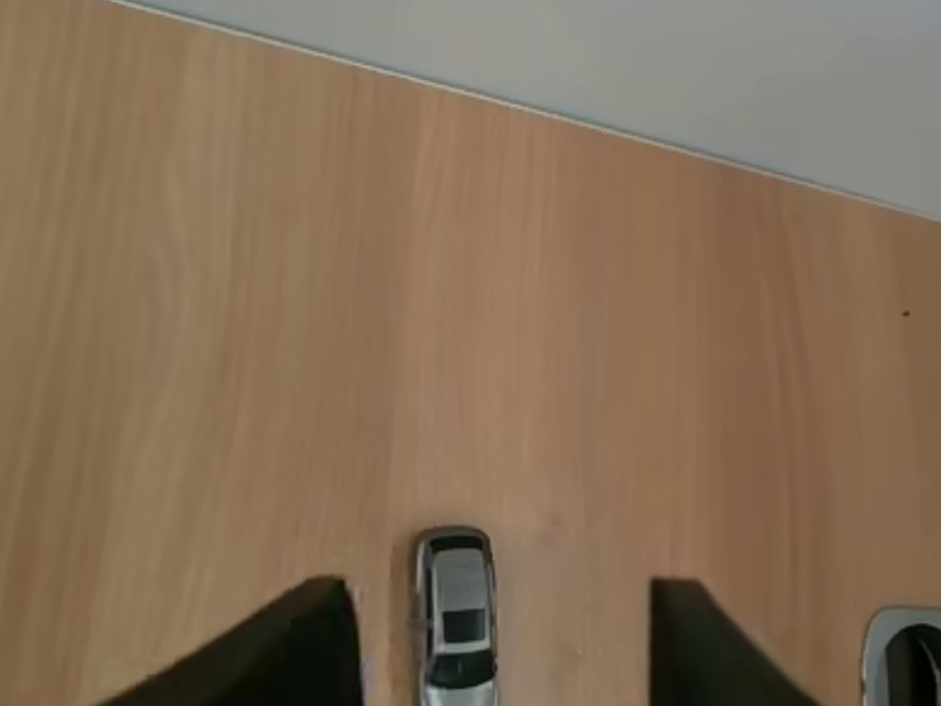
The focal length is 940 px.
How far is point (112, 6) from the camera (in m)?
0.319
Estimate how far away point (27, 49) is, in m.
0.304
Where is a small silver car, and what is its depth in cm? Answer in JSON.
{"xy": [459, 663], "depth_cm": 29.6}
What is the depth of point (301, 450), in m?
0.311
